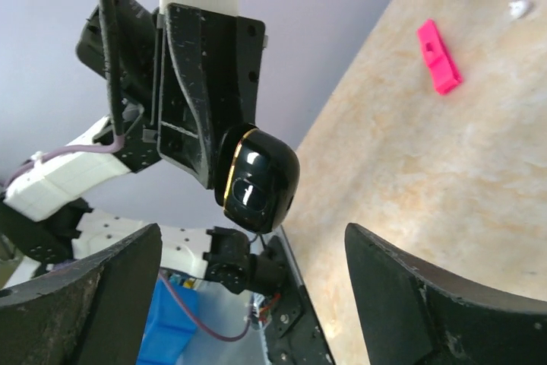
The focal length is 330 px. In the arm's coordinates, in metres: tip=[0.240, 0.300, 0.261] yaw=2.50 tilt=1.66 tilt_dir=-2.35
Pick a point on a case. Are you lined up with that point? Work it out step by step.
Case: pixel (259, 179)
Where the gripper would land if lowered straight down: (539, 354)
Offset right in the image ≈ 0.013 m (measured parallel to the ground, though from here the point appears left of the landing spot)
Offset up in the image ≈ 0.020 m
Image right, in the arm's axes = (cos(yaw), sin(yaw)) = (cos(2.50), sin(2.50)) = (-0.801, 0.598)
Image up, in the arm's axes = (-sin(yaw), cos(yaw)) = (-0.598, -0.801)
Move = offset right · image right + offset up · image up = 0.013 · (-0.801, 0.598) + 0.020 · (-0.598, -0.801) = (-0.022, -0.008) m
Goal = tip + move = (0.240, 0.300) + (-0.022, -0.008) = (0.218, 0.292) m
Distance to move = √((-0.022)² + (-0.008)²) = 0.023 m
Lined up (within 0.02 m)? 0.023 ≥ 0.02, so no
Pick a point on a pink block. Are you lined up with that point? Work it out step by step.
Pink block: pixel (439, 68)
Where the gripper would land if lowered straight down: (539, 354)
Offset right in the image ≈ 0.092 m (measured parallel to the ground, though from here the point appears left of the landing spot)
Offset up in the image ≈ 0.325 m
Image right, in the arm's axes = (cos(yaw), sin(yaw)) = (cos(2.50), sin(2.50)) = (-0.801, 0.598)
Image up, in the arm's axes = (-sin(yaw), cos(yaw)) = (-0.598, -0.801)
Move = offset right · image right + offset up · image up = 0.092 · (-0.801, 0.598) + 0.325 · (-0.598, -0.801) = (-0.268, -0.205) m
Goal = tip + move = (0.240, 0.300) + (-0.268, -0.205) = (-0.028, 0.095) m
Distance to move = √((-0.268)² + (-0.205)²) = 0.337 m
Lined up (within 0.02 m)? 0.337 ≥ 0.02, so no
